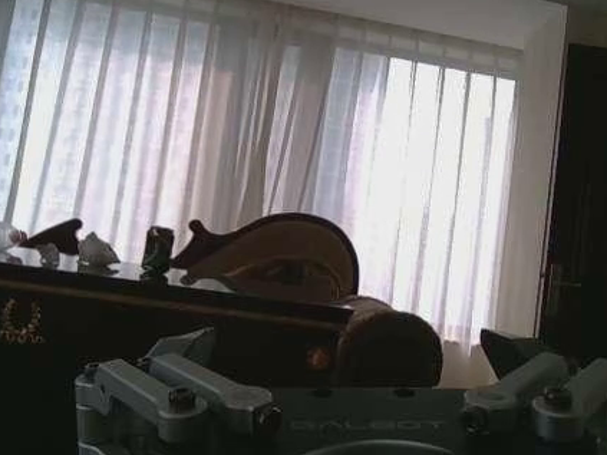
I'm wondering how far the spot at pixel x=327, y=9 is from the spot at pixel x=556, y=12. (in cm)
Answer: 121.0
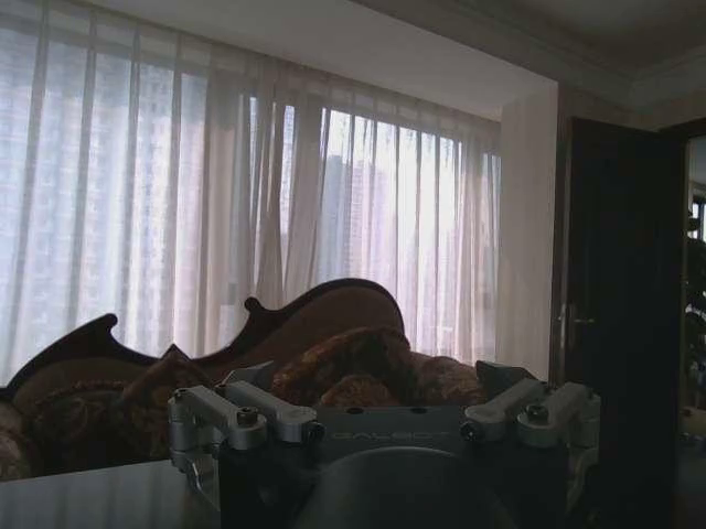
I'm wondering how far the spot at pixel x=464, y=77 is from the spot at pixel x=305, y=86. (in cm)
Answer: 95.7
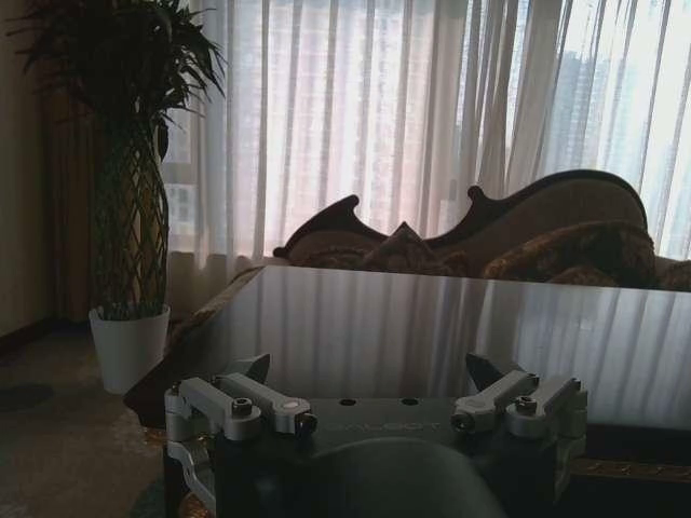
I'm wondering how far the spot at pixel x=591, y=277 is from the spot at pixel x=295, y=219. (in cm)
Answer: 156.3
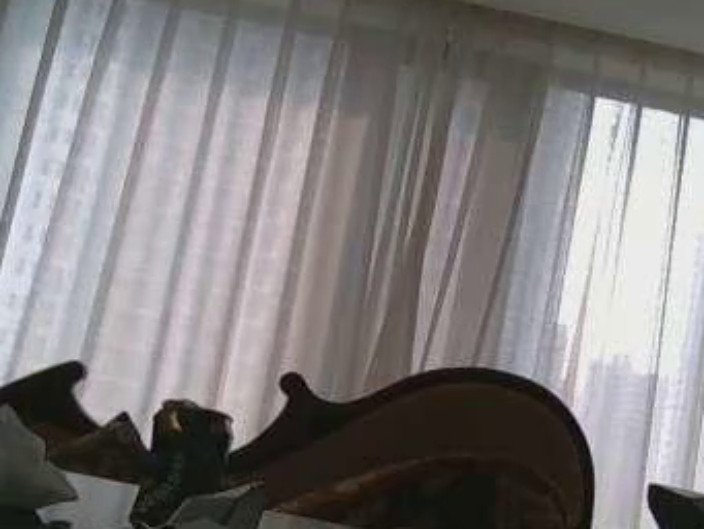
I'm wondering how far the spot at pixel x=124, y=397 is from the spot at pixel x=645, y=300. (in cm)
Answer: 175.3
